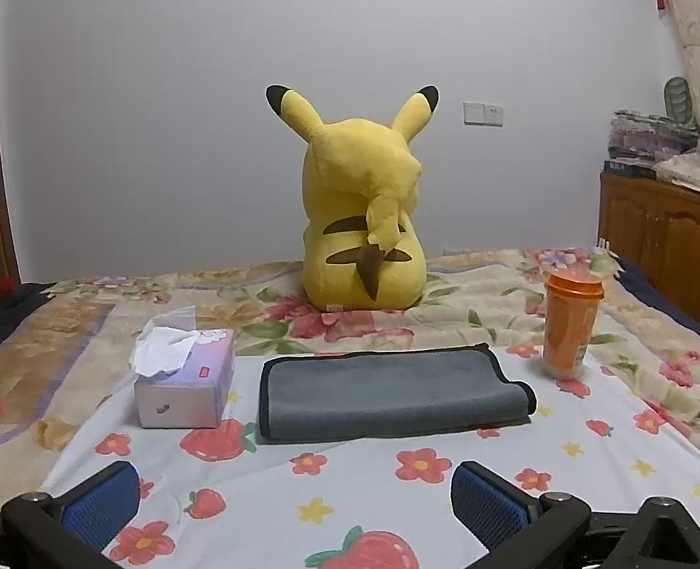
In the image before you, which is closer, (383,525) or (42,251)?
(383,525)

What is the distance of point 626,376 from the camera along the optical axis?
63.8cm

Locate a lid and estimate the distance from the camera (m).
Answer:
(574, 283), 0.573 m

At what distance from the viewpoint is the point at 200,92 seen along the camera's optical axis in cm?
169.7

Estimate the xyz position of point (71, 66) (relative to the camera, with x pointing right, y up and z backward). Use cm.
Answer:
(-107.3, 92.7, -157.4)

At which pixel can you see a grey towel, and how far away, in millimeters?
(385,394), 546 millimeters

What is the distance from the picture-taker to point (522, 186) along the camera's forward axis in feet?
6.429

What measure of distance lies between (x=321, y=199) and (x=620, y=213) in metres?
1.569

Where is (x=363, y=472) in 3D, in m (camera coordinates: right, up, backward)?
(0.014, -0.172, -0.424)

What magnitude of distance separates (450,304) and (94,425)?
0.669 meters

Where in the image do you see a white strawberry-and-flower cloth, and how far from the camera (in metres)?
(359, 489), 0.400 metres

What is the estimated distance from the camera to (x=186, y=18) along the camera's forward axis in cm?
160.2

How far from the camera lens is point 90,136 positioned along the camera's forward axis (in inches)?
65.76

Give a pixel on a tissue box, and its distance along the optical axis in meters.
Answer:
(186, 385), 0.477 meters

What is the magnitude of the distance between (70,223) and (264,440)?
5.626 ft

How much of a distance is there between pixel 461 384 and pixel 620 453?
8.34 inches

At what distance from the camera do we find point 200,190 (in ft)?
5.901

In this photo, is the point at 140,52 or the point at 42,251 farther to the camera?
the point at 42,251

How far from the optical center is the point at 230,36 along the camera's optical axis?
1.650m

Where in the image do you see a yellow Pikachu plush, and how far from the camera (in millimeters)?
(363, 216), 877 millimeters

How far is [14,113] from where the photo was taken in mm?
1579
